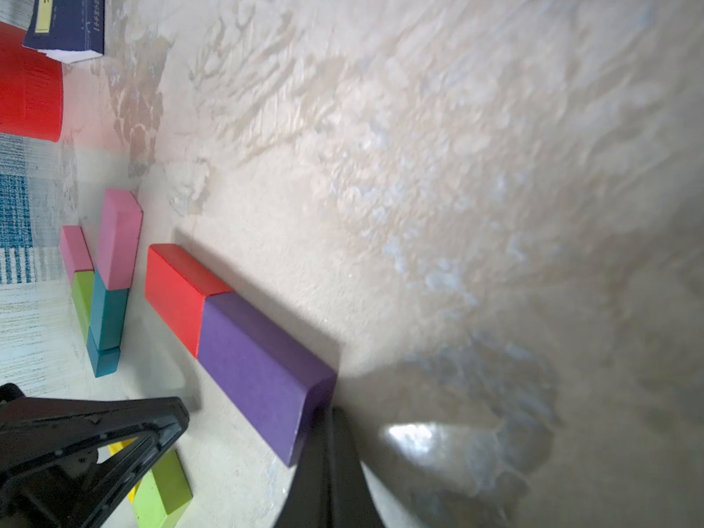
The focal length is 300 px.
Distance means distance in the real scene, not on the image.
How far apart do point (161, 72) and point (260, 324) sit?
0.495 feet

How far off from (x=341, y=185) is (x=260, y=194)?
4.1cm

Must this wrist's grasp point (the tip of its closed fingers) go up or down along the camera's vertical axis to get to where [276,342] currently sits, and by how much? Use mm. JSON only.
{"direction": "up", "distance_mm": 24}

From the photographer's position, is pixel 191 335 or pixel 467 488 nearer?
pixel 467 488

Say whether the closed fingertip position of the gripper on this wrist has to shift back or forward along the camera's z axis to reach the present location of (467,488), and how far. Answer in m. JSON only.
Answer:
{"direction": "back", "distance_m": 0.019}

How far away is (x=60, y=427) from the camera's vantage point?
12.2cm

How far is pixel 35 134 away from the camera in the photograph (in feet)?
1.031

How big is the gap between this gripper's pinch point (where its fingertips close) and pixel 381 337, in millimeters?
34

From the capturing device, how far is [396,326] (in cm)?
8.5

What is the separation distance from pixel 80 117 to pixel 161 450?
30.1cm

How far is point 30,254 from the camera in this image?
0.572m

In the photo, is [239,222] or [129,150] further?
[129,150]

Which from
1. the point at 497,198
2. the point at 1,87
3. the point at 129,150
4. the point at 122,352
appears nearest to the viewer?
the point at 497,198

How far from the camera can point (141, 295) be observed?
0.200 meters

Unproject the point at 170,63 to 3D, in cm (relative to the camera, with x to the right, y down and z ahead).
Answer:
(-9.9, -10.1, 15.3)

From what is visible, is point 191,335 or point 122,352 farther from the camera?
point 122,352

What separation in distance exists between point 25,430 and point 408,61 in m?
0.194

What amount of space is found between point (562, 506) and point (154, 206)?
217 mm

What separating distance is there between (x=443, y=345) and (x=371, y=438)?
3.8 cm

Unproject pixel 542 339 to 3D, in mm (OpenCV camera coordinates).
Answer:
(40, 15, 65)

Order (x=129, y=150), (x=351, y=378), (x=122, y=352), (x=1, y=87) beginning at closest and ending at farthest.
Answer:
(x=351, y=378) < (x=129, y=150) < (x=122, y=352) < (x=1, y=87)

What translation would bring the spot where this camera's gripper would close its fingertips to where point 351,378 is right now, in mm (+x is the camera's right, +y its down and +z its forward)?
(6, -16, 0)

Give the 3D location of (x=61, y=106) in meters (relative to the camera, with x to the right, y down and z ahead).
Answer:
(-0.326, -0.164, 0.307)

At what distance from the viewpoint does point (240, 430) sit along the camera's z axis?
13.5 cm

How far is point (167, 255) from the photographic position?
0.143 m

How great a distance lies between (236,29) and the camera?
11.8 cm

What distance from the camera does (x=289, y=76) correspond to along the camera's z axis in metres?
0.103
